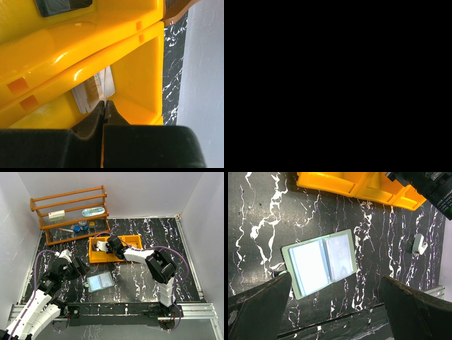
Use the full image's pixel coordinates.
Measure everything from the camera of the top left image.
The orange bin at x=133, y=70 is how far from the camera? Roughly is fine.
~179 mm.
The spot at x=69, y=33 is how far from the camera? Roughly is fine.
~110 mm.
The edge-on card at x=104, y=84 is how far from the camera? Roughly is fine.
~207 mm.
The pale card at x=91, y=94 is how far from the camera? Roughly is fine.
~188 mm.
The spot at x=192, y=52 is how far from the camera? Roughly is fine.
~399 mm.
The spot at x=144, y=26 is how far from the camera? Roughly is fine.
~118 mm.
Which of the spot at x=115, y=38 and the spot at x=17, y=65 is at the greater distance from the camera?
The spot at x=115, y=38.
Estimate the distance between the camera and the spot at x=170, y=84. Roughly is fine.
~388 mm.
